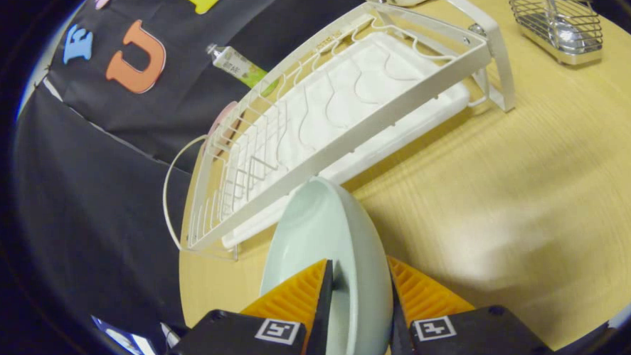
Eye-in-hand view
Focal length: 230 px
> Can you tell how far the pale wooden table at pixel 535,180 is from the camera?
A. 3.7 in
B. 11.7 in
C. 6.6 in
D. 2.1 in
A.
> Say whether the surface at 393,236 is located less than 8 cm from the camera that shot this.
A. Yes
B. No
B.
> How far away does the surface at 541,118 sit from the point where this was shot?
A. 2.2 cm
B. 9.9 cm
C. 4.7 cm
B.
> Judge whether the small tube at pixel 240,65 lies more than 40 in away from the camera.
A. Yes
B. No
B.
